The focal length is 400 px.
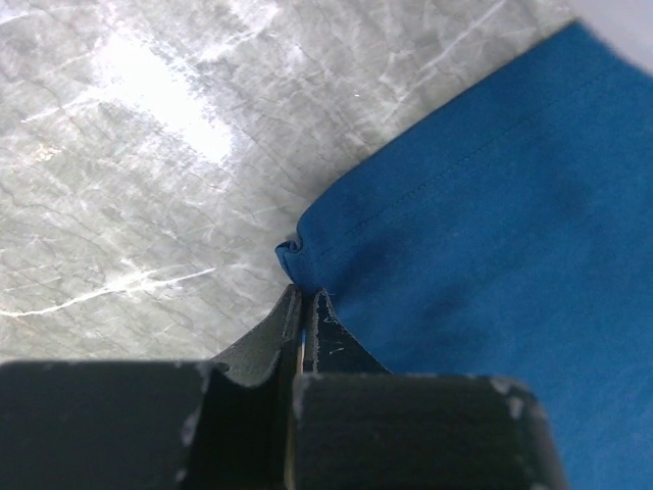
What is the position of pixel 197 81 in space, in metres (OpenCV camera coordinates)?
(-0.040, -0.052, 0.125)

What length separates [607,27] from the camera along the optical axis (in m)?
0.124

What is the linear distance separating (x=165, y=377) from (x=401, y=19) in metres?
0.124

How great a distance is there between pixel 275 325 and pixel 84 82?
0.097m

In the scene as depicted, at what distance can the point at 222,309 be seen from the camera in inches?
6.45

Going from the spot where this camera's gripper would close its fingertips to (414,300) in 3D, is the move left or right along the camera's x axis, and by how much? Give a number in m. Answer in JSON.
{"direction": "right", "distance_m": 0.042}

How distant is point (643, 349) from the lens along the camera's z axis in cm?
18.6

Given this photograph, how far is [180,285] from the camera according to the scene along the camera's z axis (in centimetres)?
15.7

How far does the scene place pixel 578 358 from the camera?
0.606 feet

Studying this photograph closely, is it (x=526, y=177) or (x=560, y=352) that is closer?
(x=526, y=177)

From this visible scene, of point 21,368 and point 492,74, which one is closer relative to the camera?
point 21,368

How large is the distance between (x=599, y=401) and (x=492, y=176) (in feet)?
0.458

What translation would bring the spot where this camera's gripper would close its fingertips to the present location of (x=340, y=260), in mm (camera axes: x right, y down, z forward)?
(12, -13, 4)

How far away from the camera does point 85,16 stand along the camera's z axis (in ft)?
0.379

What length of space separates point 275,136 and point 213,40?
0.111 ft

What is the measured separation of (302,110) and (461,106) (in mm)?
53

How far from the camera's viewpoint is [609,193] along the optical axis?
0.489 feet

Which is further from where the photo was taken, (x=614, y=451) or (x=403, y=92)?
(x=614, y=451)

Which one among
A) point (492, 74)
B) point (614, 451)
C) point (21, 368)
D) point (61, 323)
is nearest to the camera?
point (21, 368)

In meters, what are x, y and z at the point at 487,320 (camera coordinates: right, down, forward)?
(0.069, 0.031, 0.170)

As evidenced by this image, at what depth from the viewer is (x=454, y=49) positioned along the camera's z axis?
0.410 ft

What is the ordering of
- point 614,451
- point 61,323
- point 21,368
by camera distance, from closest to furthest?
point 21,368, point 61,323, point 614,451

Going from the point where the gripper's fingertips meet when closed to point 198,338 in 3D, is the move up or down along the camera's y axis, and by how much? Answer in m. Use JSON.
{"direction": "down", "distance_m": 0.021}

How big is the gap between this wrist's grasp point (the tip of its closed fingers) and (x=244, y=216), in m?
0.037

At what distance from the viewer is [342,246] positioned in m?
0.152

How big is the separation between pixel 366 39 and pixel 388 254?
75mm

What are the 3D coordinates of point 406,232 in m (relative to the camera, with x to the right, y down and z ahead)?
(0.031, -0.006, 0.151)
